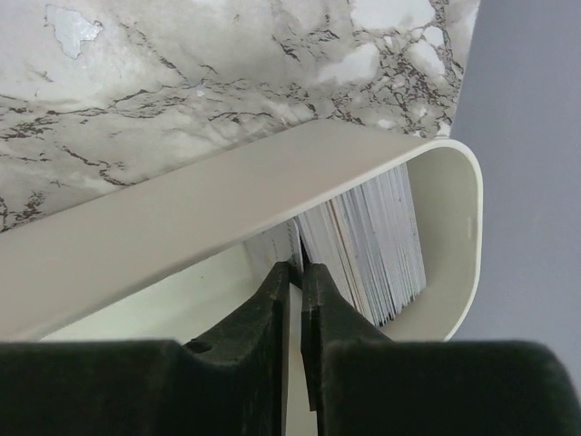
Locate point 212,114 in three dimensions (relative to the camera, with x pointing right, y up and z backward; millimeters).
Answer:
(-33, 45, -173)

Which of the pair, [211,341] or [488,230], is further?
[488,230]

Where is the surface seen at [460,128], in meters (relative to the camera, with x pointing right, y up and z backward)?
(0.130, 0.068, -0.290)

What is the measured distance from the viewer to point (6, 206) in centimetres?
14.7

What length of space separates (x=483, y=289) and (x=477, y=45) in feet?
0.594

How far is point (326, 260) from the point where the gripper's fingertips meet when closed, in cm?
2.0

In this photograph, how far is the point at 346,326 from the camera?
8.4cm

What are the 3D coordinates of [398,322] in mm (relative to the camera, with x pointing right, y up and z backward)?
(54, -52, -190)

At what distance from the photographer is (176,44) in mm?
157

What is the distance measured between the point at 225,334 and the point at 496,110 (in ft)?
0.876

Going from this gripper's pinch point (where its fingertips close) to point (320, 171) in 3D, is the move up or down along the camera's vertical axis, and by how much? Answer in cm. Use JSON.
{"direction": "up", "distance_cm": 3.6}

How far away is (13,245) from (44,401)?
12.8cm

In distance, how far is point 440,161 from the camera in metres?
0.164

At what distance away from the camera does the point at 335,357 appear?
0.034 m

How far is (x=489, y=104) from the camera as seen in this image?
0.892ft

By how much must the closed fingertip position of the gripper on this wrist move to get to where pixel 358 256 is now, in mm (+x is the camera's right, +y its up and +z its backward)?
(26, 2, -24)

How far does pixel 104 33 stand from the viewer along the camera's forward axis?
5.69 inches

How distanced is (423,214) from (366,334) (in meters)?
0.121

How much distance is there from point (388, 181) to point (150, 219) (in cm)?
9.9

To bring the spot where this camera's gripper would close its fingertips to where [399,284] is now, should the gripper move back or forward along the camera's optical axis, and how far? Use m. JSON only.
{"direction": "forward", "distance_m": 0.039}

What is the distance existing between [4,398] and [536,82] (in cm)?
30.3

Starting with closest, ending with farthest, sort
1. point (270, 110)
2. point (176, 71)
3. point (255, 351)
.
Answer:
point (255, 351) → point (176, 71) → point (270, 110)

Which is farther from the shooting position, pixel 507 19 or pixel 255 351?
pixel 507 19

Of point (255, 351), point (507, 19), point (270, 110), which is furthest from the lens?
point (507, 19)

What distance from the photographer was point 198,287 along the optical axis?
7.58 inches

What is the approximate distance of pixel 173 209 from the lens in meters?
0.138

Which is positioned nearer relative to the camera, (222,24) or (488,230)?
(222,24)
